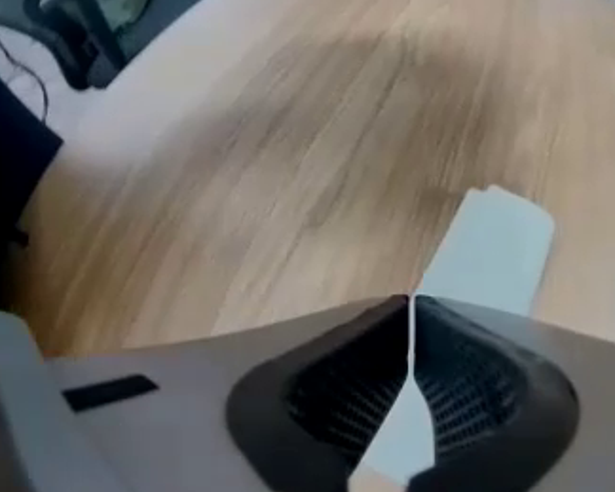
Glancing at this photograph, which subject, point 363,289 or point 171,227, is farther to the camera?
point 171,227

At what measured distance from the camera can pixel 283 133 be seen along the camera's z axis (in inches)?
7.92

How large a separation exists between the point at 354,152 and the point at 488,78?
0.147m

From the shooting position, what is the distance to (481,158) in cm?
17.4

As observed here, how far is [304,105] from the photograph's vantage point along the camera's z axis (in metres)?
0.204

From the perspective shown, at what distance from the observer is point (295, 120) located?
0.202 metres

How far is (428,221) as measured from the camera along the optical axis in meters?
0.173

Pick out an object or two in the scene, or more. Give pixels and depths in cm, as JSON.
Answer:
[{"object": "table", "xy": [255, 105], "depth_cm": 21.0}]

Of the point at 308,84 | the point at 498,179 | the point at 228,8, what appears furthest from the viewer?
the point at 228,8

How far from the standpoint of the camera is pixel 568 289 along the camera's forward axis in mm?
146

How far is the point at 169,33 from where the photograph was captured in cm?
24.5

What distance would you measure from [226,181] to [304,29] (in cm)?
16.0

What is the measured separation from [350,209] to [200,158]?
113mm

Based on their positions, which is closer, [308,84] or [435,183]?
[435,183]

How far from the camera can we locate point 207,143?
20.9 cm

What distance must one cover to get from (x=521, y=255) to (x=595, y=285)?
0.067 metres

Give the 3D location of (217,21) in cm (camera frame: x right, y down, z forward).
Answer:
(-10.7, -20.8, 24.1)

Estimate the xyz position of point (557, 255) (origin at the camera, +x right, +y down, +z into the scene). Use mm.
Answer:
(165, 18, 151)
